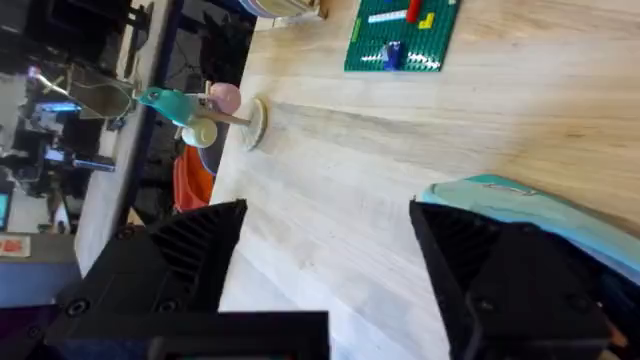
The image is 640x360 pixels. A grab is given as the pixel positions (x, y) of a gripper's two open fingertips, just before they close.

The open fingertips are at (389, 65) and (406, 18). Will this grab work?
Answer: No

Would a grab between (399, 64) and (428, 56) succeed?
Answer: No

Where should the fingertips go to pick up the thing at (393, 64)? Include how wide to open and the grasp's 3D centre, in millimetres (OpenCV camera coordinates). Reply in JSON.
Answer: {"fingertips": [[394, 77], [396, 40]], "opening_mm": 48, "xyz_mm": [85, -139, 438]}

